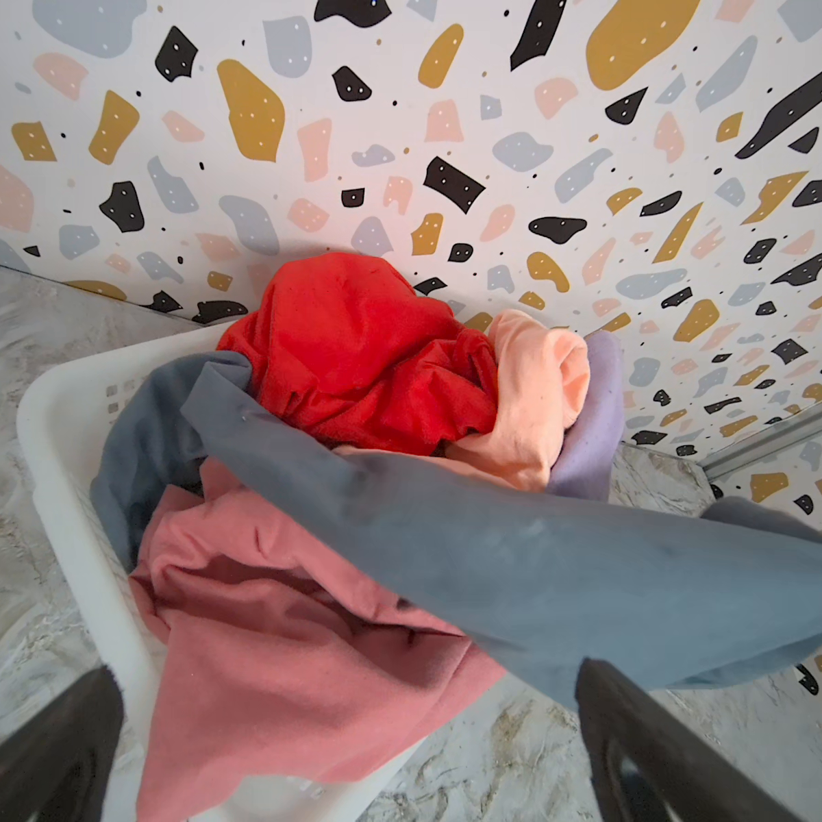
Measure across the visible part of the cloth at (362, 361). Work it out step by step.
Real size ~ 16.2 cm
Endpoints: (265, 292), (465, 434)
Apparent size = sqrt((465 - 265)**2 + (434 - 292)**2) = 245 px
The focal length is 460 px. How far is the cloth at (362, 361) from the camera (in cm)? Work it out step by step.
Depth = focal length * real size / apparent size = 460 * 16.2 / 245 = 30.4 cm
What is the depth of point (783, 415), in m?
0.688
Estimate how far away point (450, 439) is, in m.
0.308
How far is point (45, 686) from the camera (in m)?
0.272
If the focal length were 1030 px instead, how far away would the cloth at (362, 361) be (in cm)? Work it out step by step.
Depth = focal length * real size / apparent size = 1030 * 16.2 / 245 = 68.1 cm
